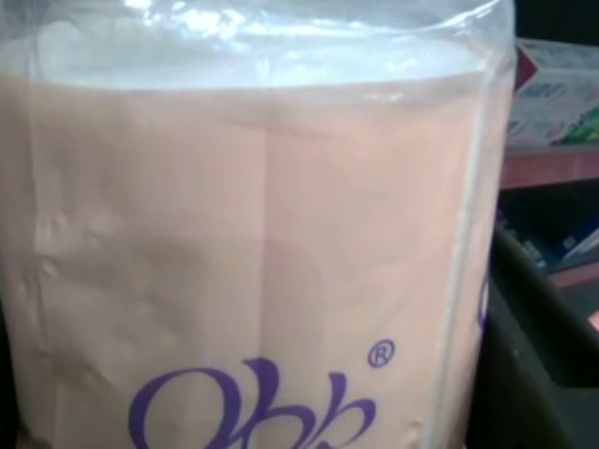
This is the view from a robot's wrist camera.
How far does the camera sit from the spot at pixel (x=572, y=268)?
(1) 264.4 cm
(2) 147.9 cm
Answer: (2)
Where along the depth axis is the spot at pixel (x=548, y=76), counting from the camera?
(1) 32.4 cm
(2) 64.5 cm
(3) 16.2 cm
(4) 8.1 cm
Answer: (2)
What's the camera depth reading for the spot at pixel (x=544, y=111)?
(1) 24.4 cm
(2) 34.8 cm
(3) 49.7 cm
(4) 71.0 cm
Answer: (4)
How far off is the spot at pixel (x=564, y=20) from whoever took this picture?
(1) 325.8 cm
(2) 118.7 cm
(3) 196.7 cm
(4) 539.8 cm
Answer: (2)
how about the spot at pixel (x=576, y=133), is it farther than 30 cm from the camera
(1) Yes
(2) No
Answer: (1)
Give the depth of the spot at pixel (x=594, y=0) relative to the camera.
(1) 119.3 cm
(2) 80.9 cm
Answer: (1)
